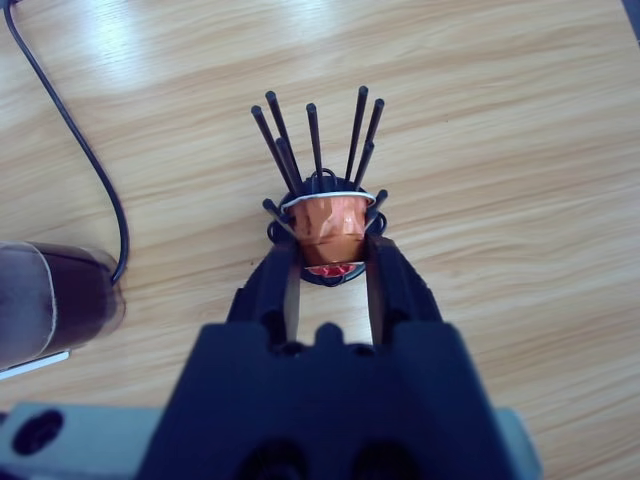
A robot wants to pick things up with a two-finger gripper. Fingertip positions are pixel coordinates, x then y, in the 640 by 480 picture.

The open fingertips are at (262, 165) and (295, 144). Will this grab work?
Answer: Yes

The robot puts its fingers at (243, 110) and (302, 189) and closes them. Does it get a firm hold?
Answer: Yes

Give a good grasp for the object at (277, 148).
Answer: [[252, 156], [302, 140]]

